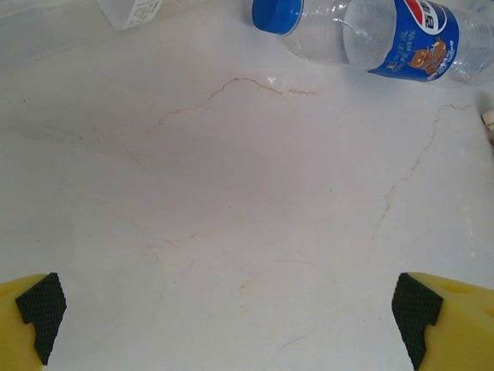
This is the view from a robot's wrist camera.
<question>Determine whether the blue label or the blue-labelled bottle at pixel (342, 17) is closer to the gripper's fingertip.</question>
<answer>The blue-labelled bottle</answer>
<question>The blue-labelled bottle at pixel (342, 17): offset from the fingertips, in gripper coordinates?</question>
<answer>Right: 7.8 cm; up: 6.4 cm; forward: 17.2 cm</answer>
